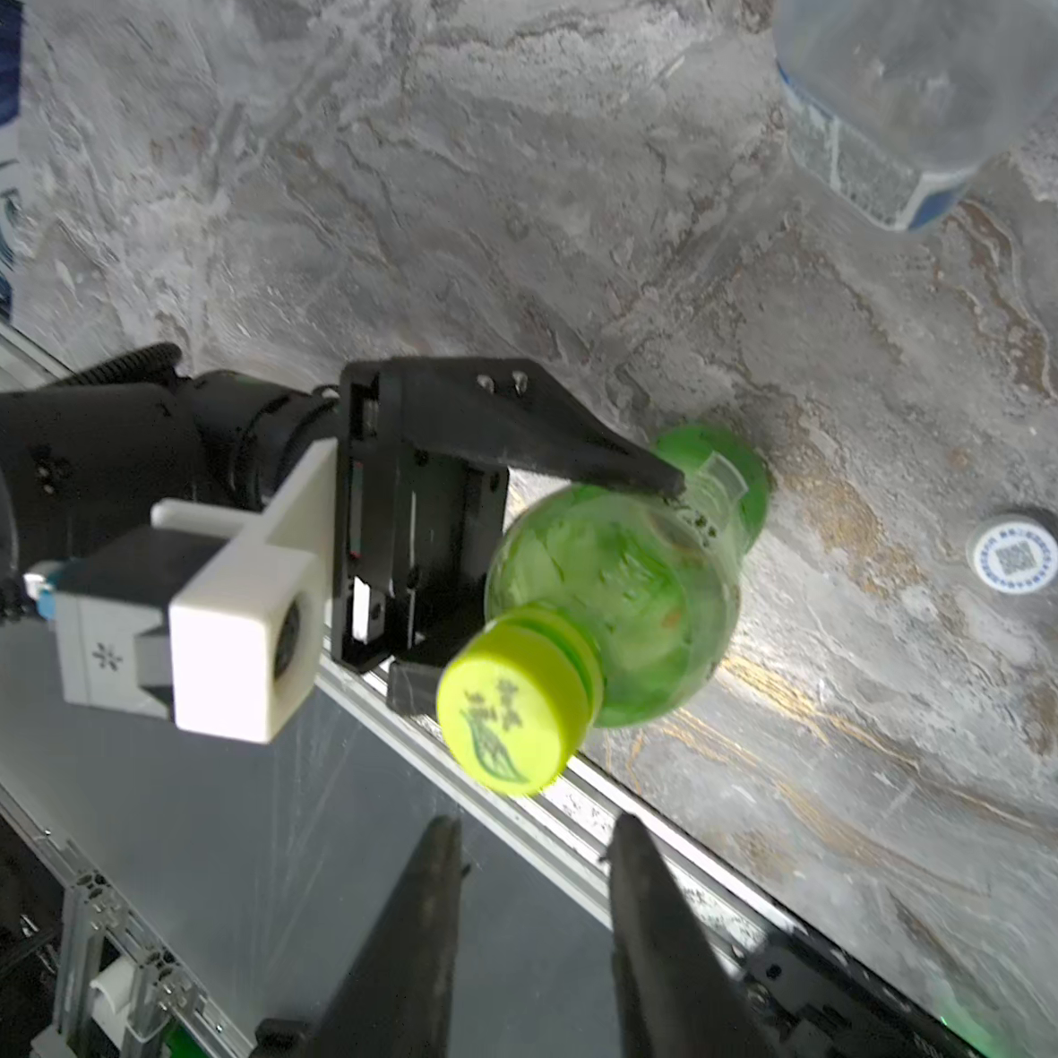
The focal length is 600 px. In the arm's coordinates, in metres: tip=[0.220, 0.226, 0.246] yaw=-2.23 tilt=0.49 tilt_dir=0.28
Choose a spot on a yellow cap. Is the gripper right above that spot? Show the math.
Yellow cap: at (520, 686)
Spot straight below the gripper: (630, 699)
Error right in the picture ≈ -0.014 m
Error up in the picture ≈ 0.015 m
Picture right, in the arm's axes = (cos(yaw), sin(yaw)) = (cos(-2.23), sin(-2.23)) = (-0.612, -0.790)
Picture up, in the arm's axes = (-sin(yaw), cos(yaw)) = (0.790, -0.612)
Move = error right · picture right + error up · picture up = -0.014 · (-0.612, -0.790) + 0.015 · (0.790, -0.612) = (0.020, 0.002) m
Target = tip + move = (0.220, 0.226) + (0.020, 0.002) = (0.240, 0.228) m
Distance to move = √(0.020² + 0.002²) = 0.02010 m
Lined up (within 0.02 m)? 0.02010 ≥ 0.02, so no
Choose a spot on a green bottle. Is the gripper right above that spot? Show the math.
Green bottle: at (603, 641)
Spot straight below the gripper: (630, 699)
Error right in the picture ≈ -0.007 m
Error up in the picture ≈ 0.014 m
Picture right, in the arm's axes = (cos(yaw), sin(yaw)) = (cos(-2.23), sin(-2.23)) = (-0.612, -0.790)
Picture up, in the arm's axes = (-sin(yaw), cos(yaw)) = (0.790, -0.612)
Move = error right · picture right + error up · picture up = -0.007 · (-0.612, -0.790) + 0.014 · (0.790, -0.612) = (0.015, -0.003) m
Target = tip + move = (0.220, 0.226) + (0.015, -0.003) = (0.235, 0.223) m
Distance to move = √(0.015² + (-0.003)²) = 0.015 m
Lined up (within 0.02 m)? 0.015 < 0.02, so yes
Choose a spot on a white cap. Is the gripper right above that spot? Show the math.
White cap: at (1015, 548)
Spot straight below the gripper: (630, 699)
Error right in the picture ≈ 0.118 m
Error up in the picture ≈ 0.008 m
Picture right, in the arm's axes = (cos(yaw), sin(yaw)) = (cos(-2.23), sin(-2.23)) = (-0.612, -0.790)
Picture up, in the arm's axes = (-sin(yaw), cos(yaw)) = (0.790, -0.612)
Move = error right · picture right + error up · picture up = 0.118 · (-0.612, -0.790) + 0.008 · (0.790, -0.612) = (-0.066, -0.098) m
Target = tip + move = (0.220, 0.226) + (-0.066, -0.098) = (0.154, 0.128) m
Distance to move = √((-0.066)² + (-0.098)²) = 0.118 m
Lined up (within 0.02 m)? 0.118 ≥ 0.02, so no
